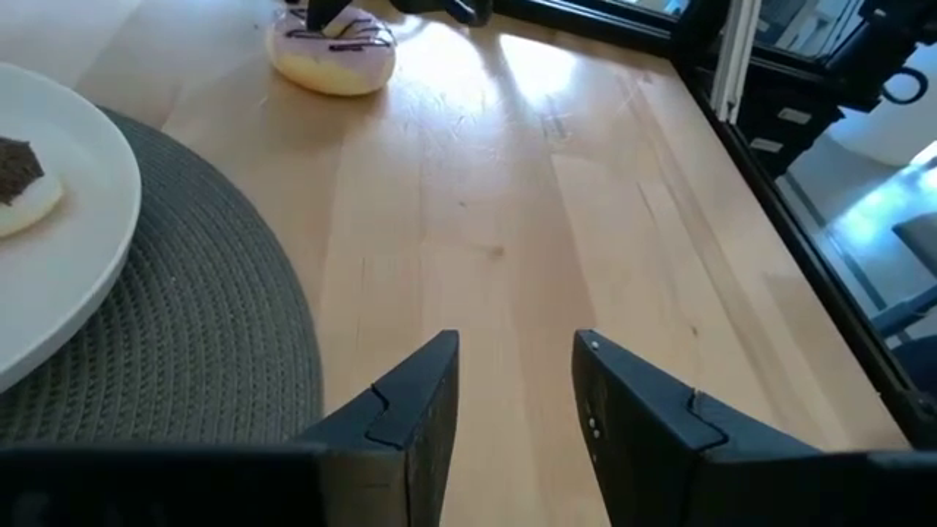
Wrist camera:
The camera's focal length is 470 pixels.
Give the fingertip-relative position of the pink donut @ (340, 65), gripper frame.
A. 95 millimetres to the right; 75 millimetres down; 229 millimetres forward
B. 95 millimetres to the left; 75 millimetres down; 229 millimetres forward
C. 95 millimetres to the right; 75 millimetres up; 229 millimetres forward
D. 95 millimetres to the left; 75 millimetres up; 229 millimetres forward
D.
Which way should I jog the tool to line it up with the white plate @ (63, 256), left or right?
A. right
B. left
B.
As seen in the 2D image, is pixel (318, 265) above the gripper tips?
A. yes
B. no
A.
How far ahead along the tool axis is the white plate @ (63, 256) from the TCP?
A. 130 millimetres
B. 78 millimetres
B.
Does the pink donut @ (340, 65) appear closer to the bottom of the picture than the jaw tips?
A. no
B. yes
A.
